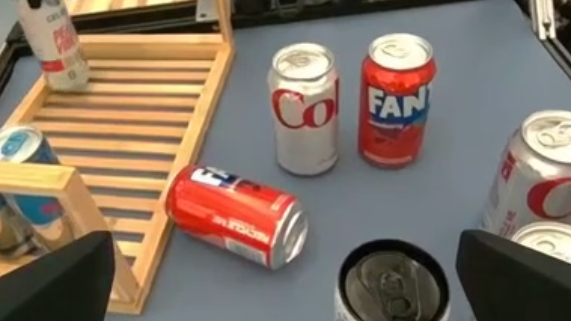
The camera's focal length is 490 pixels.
As seen in the photo, from the gripper the red can at <398, 67> is off to the right.
From the silver can at <302, 79>, the spot where the red can at <398, 67> is lies, in the camera's frame, 8.1 centimetres right, 0.9 centimetres up and 0.6 centimetres back.
